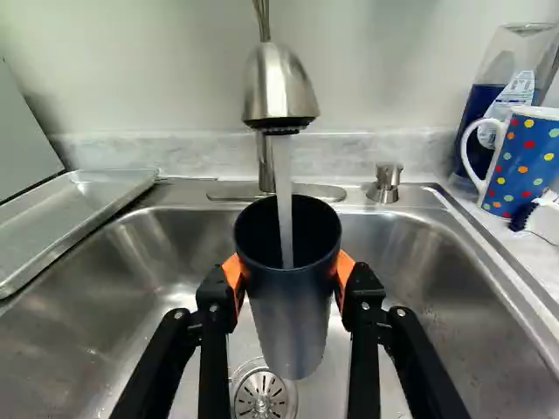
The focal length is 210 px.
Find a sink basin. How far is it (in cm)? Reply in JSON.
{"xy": [174, 262], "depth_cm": 40.7}
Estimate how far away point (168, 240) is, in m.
0.387
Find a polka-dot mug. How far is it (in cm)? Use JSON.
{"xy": [524, 161], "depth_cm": 26.1}
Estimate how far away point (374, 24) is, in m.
0.319
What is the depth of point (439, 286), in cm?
29.9
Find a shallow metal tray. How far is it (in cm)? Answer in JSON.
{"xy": [79, 209], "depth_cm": 36.2}
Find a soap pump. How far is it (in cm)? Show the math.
Pixel: (386, 182)
Endpoints: (381, 202), (387, 162)
Apparent size = √((387 - 381)² + (202 - 162)²) = 40 px
Actual size ≈ 6.5 cm
Depth = focal length × actual size / apparent size = 210 × 6.5 / 40 = 34.1 cm
